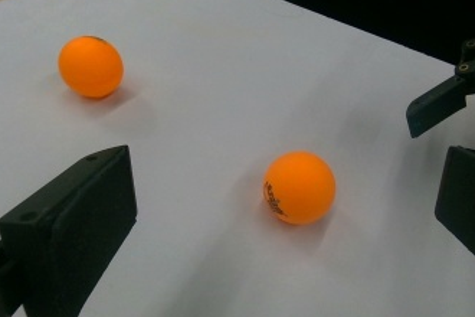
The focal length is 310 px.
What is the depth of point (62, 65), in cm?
20.1
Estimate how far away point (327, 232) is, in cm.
18.3
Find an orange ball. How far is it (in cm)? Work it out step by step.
Location: (300, 188)
Edges: (299, 152), (299, 224)
Size in pixels = 224 − 152 = 72 px
Actual size ≈ 3.8 cm
Distance from the camera = focal length × actual size ÷ size in pixels = 310 × 3.8 ÷ 72 = 16.4 cm
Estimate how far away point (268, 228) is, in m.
0.178
